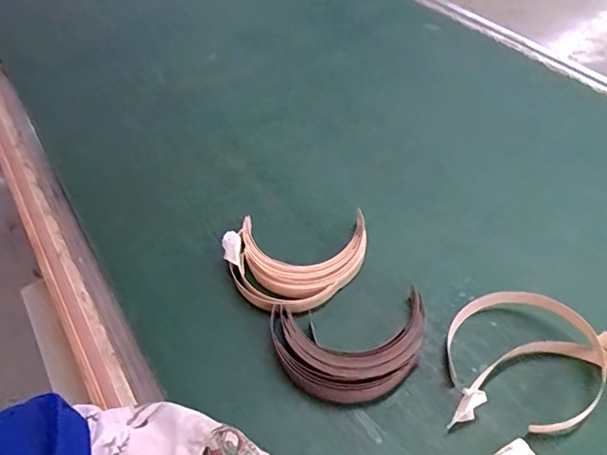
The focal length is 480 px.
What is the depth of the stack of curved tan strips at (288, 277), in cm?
58.5
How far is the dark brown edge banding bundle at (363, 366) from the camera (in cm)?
49.6
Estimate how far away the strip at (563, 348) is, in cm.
49.2
